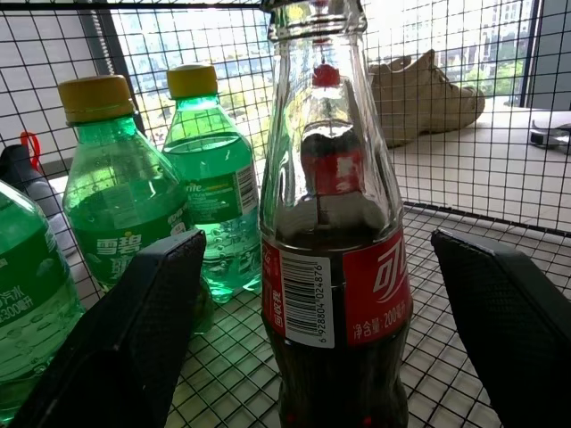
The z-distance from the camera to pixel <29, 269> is 15.3 centimeters.
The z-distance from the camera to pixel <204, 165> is 21.1 centimeters.
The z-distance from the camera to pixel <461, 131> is 60.2 centimeters.
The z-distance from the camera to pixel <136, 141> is 17.5 centimeters.
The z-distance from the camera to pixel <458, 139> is 56.1 centimeters.
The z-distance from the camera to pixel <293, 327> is 11.2 centimeters.
